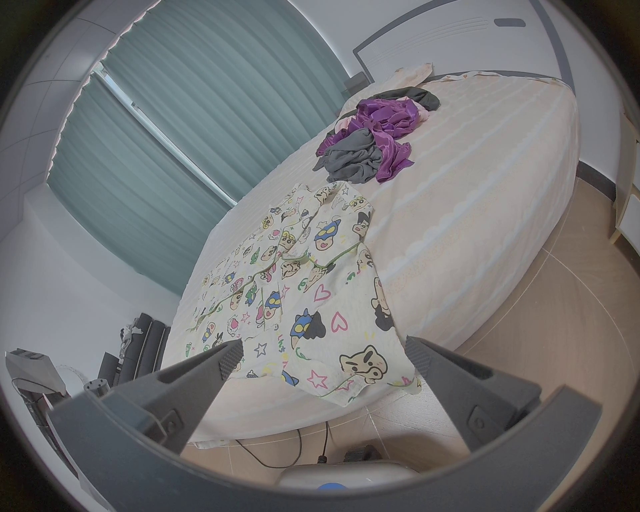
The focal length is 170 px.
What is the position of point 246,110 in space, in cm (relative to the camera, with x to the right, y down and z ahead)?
(-64.9, -127.5, 115.8)

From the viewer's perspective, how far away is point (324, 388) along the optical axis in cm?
17.0

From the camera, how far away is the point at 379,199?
28.0cm

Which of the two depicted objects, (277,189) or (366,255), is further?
(277,189)

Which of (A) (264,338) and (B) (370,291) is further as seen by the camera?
(A) (264,338)

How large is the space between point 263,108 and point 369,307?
178.9 cm

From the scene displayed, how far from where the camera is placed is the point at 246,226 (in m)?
0.660

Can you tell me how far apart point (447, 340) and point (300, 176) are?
0.665 meters

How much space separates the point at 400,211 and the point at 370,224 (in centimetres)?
4.8

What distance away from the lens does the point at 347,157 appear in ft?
1.086

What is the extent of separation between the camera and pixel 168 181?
4.076 ft

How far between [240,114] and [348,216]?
166.5 cm

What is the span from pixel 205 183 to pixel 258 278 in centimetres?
159.3

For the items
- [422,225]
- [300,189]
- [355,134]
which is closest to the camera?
[422,225]

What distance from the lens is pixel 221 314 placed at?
35.4 centimetres

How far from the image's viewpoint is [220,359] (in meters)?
0.064

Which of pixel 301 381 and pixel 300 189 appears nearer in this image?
pixel 301 381

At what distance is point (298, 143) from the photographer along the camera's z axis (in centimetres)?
147.0

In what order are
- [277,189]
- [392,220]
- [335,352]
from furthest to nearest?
[277,189]
[392,220]
[335,352]

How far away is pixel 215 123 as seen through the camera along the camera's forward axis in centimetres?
112.7

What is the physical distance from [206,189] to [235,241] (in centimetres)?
125.0

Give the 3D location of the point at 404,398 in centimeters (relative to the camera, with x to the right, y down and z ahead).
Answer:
(24.2, 40.8, 37.3)

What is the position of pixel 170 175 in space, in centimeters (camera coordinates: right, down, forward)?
(-143.1, -76.1, 122.3)
